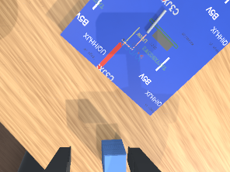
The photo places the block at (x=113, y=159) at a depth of 30.2 centimetres.
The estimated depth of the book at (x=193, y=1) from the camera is 28.1 centimetres.
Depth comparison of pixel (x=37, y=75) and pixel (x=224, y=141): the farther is pixel (x=224, y=141).
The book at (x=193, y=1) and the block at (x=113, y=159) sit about 22.1 centimetres from each other.
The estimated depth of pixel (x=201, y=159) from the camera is 37.1 centimetres.
